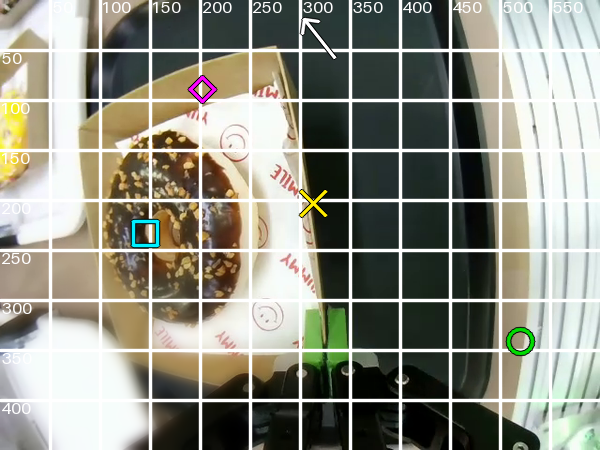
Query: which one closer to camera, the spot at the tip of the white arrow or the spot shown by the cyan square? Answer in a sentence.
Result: From the camera's viewpoint, the closer of the spot at the tip of the white arrow and the spot shown by the cyan square is the spot shown by the cyan square.
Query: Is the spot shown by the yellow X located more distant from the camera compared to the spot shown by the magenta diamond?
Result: Yes
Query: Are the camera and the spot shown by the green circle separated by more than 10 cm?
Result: Yes
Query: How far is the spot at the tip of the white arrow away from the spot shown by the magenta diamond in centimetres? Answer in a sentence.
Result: The Euclidean distance from the spot at the tip of the white arrow to the spot shown by the magenta diamond measures 9.5 cm.
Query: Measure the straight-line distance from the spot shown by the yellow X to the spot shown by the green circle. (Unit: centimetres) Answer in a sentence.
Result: The 3D distance between the spot shown by the yellow X and the spot shown by the green circle comes to 16.2 cm.
